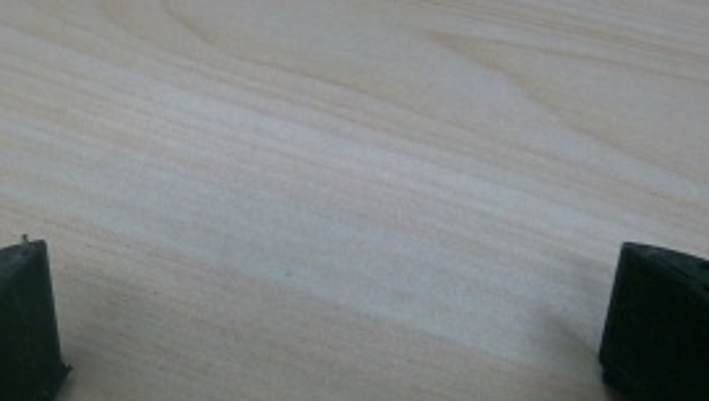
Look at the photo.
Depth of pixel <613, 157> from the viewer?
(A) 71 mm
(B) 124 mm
B

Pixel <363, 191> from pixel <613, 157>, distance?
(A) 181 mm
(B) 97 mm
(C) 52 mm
C

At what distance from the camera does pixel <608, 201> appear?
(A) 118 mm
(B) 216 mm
A

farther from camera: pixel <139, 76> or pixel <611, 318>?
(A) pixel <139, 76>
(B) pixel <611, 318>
A

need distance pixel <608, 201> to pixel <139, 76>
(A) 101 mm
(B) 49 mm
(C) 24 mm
A

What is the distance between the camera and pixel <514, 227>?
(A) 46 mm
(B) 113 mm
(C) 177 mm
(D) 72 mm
B

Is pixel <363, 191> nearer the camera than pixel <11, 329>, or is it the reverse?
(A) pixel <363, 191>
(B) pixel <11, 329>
B

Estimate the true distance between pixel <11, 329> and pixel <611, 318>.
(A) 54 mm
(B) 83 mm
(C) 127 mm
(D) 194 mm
B

